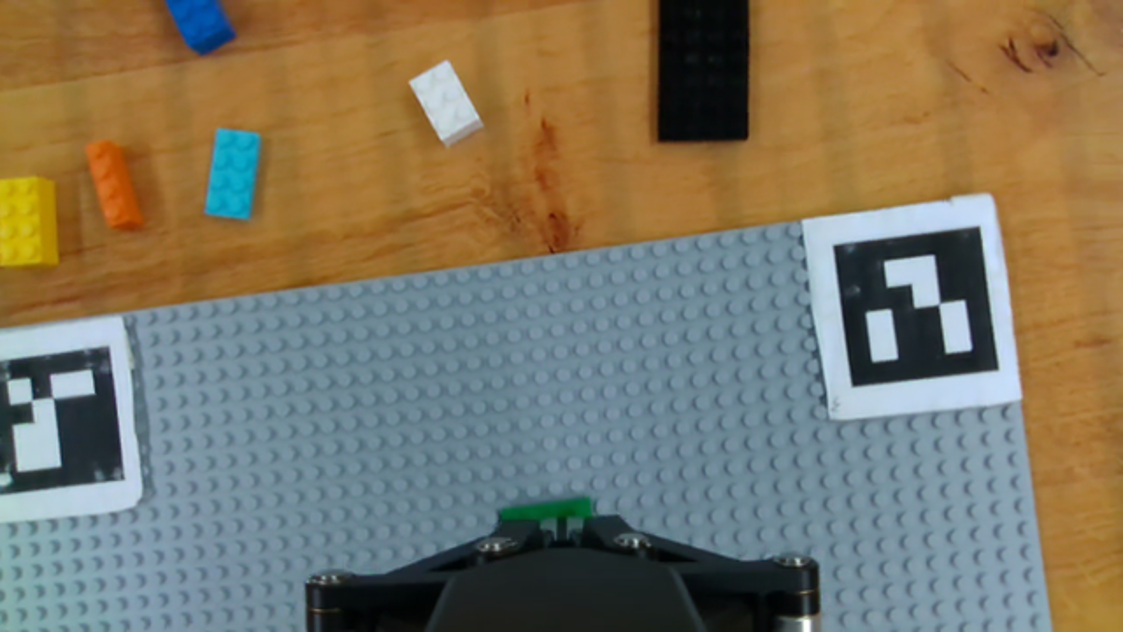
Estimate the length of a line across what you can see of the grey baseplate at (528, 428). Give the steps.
Real size ≈ 31.0 cm
Edges: (139, 428), (1022, 428)
Size in the image = 1022 − 139 = 883 px
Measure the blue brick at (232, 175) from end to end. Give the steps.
Real size ≈ 3.1 cm
Edges: (227, 216), (239, 132)
Size in the image = √((239 − 227)² + (216 − 132)²) = 85 px
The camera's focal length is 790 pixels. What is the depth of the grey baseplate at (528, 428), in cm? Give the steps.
Distance from the camera = focal length × real size ÷ size in the image = 790 × 31.0 ÷ 883 = 27.7 cm
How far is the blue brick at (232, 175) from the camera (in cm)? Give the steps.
Distance from the camera = focal length × real size ÷ size in the image = 790 × 3.1 ÷ 85 = 28.8 cm
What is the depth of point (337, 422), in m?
0.285
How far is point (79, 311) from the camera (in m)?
0.296
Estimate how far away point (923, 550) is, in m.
0.270
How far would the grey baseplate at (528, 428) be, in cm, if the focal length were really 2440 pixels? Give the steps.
Distance from the camera = focal length × real size ÷ size in the image = 2440 × 31.0 ÷ 883 = 85.7 cm
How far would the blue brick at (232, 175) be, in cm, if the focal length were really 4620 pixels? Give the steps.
Distance from the camera = focal length × real size ÷ size in the image = 4620 × 3.1 ÷ 85 = 168.5 cm
